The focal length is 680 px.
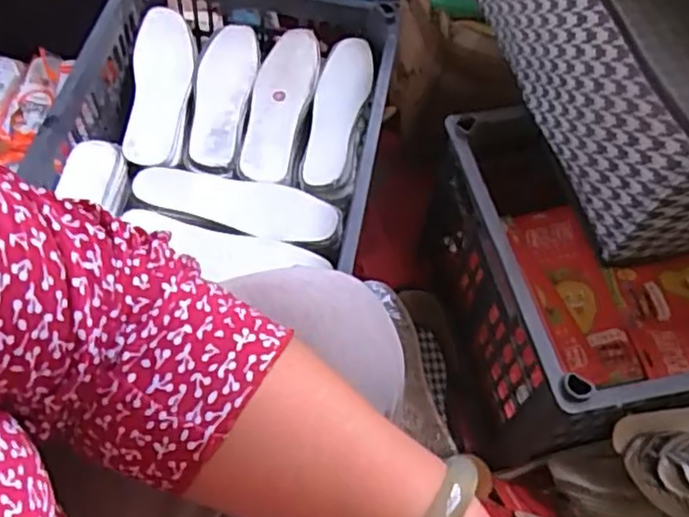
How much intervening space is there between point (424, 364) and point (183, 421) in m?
0.563

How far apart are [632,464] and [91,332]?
1.946ft

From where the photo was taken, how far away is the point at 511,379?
0.727 metres

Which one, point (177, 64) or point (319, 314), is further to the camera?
point (177, 64)

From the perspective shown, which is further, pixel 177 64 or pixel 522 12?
pixel 177 64

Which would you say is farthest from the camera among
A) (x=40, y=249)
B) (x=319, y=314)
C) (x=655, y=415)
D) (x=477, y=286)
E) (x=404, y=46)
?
(x=404, y=46)

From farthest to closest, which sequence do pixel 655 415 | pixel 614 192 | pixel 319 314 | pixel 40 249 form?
1. pixel 655 415
2. pixel 614 192
3. pixel 319 314
4. pixel 40 249

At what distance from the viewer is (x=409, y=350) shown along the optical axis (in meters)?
0.844

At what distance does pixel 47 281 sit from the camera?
0.866 feet

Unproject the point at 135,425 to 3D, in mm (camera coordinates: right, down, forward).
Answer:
(-95, 76, 303)

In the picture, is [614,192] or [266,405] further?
[614,192]

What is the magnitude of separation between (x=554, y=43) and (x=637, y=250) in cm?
21.2

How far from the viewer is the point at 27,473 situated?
0.855 feet

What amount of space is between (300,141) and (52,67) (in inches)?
21.82

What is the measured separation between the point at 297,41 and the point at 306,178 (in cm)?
22.0

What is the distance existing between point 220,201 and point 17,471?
502mm

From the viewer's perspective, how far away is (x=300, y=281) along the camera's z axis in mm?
405

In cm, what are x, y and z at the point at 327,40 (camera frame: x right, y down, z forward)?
(-2.2, -28.2, 87.6)

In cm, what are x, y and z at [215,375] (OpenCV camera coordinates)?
(-5.9, 5.3, 30.5)

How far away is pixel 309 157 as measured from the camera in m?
0.763

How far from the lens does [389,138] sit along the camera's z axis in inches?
41.51

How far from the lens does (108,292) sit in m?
0.299

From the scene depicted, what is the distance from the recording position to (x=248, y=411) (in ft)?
0.980
